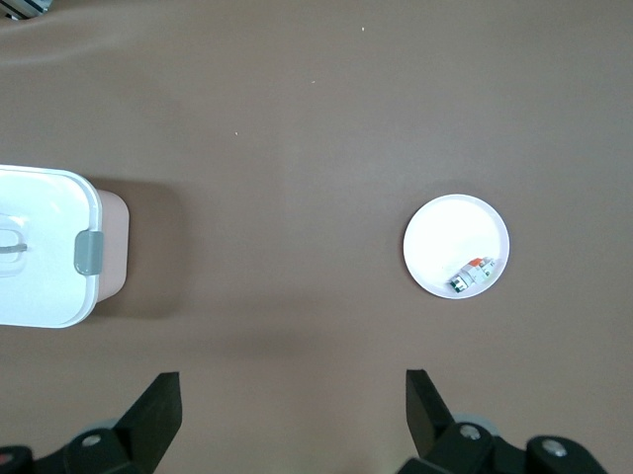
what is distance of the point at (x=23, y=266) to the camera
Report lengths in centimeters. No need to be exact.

57

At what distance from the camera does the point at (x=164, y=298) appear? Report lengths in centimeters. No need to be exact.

72

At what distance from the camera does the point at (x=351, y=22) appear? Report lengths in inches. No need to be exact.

27

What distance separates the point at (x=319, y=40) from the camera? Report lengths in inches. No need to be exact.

27

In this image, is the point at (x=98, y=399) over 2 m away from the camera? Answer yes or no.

No

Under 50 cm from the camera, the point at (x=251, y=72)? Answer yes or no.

No

